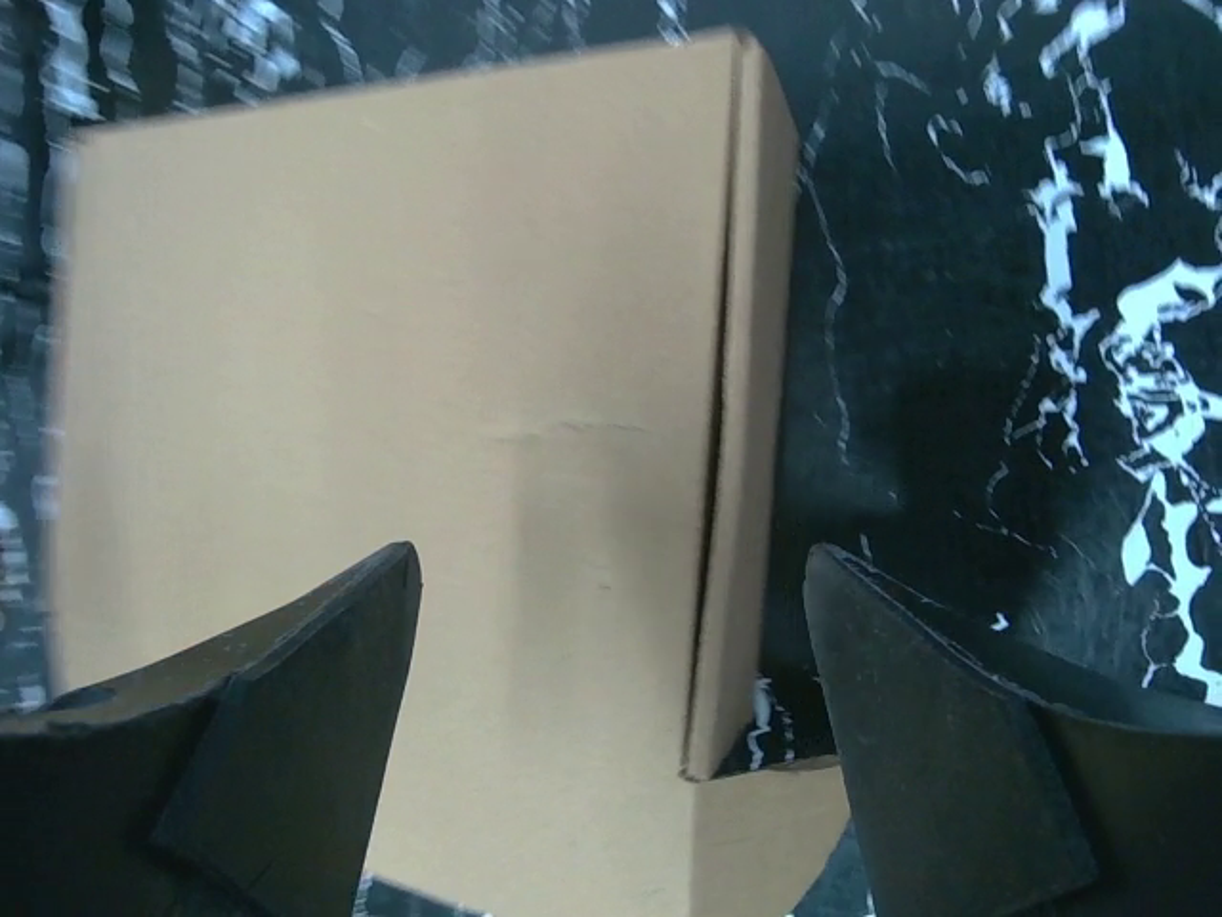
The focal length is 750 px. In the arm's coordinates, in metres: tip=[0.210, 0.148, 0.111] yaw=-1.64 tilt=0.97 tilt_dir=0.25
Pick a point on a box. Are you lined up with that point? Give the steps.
Box: at (464, 314)
Going straight down, the gripper lands at: (677, 550)
Offset right in the picture ~ -0.061 m
Offset up in the picture ~ 0.064 m
Picture right, in the arm's axes = (cos(yaw), sin(yaw)) = (cos(-1.64), sin(-1.64)) = (-0.069, -0.998)
Picture up, in the arm's axes = (-sin(yaw), cos(yaw)) = (0.998, -0.069)
Move = offset right * picture right + offset up * picture up = -0.061 * (-0.069, -0.998) + 0.064 * (0.998, -0.069) = (0.068, 0.056) m
Target = tip + move = (0.210, 0.148) + (0.068, 0.056) = (0.278, 0.204) m
Length of the move = sqrt(0.068**2 + 0.056**2) = 0.088 m
Lined up (within 0.02 m)? 0.088 >= 0.02, so no
